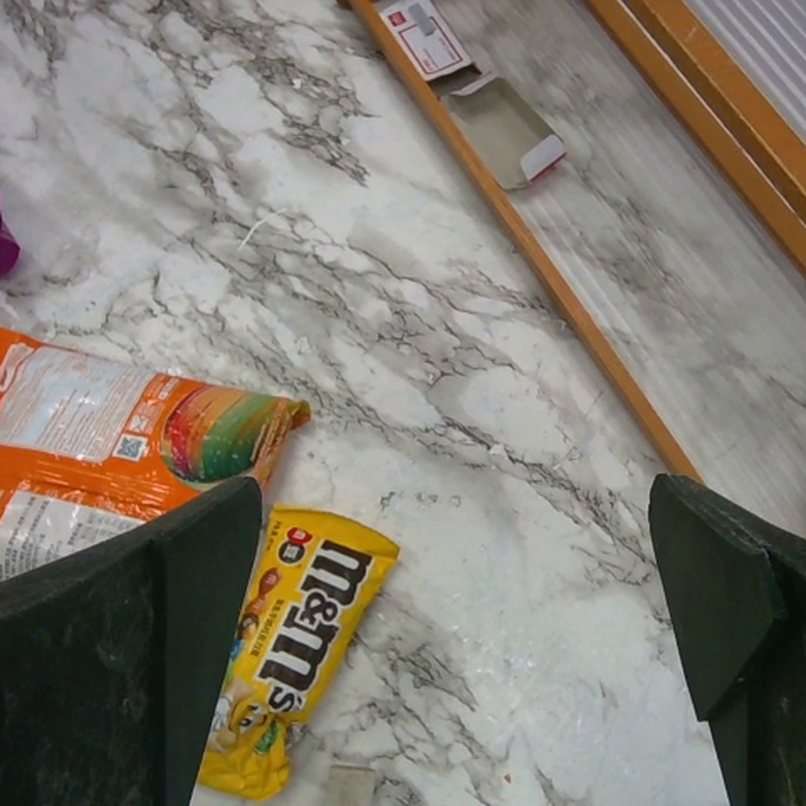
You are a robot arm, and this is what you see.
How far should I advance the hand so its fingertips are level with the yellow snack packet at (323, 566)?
~5.8 cm
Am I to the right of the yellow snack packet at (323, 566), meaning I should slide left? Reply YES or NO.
YES
